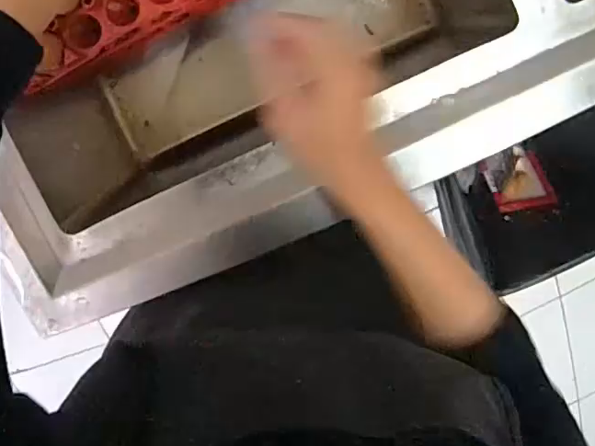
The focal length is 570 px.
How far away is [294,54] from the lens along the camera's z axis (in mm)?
787

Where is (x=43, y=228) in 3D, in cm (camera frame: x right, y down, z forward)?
(-25.6, 0.7, 53.3)

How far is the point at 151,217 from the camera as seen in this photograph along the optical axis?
538 millimetres

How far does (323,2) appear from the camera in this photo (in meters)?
0.76

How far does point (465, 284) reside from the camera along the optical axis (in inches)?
15.51

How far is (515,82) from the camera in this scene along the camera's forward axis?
1.642 feet

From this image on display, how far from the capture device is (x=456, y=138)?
480 millimetres

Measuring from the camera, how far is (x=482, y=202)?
1094mm

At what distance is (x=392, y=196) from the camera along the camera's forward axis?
420mm

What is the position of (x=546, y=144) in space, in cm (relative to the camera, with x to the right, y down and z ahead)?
(51.3, -15.0, 106.8)

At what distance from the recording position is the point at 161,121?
78.6 centimetres

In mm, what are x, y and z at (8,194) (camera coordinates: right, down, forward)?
(-291, -28, 520)
